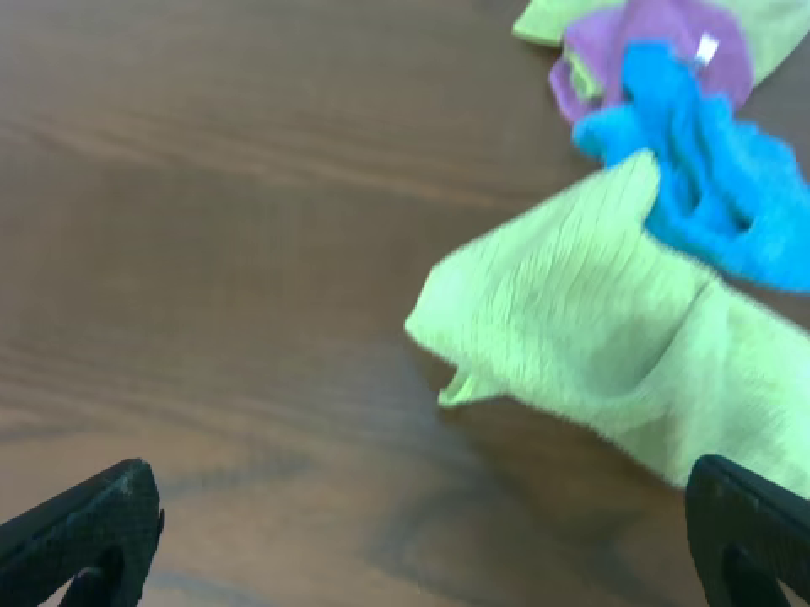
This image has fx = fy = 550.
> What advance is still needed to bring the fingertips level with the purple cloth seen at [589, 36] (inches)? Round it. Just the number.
16
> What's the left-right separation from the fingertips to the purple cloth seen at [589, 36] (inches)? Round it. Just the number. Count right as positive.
5
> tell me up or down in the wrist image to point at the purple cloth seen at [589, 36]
up
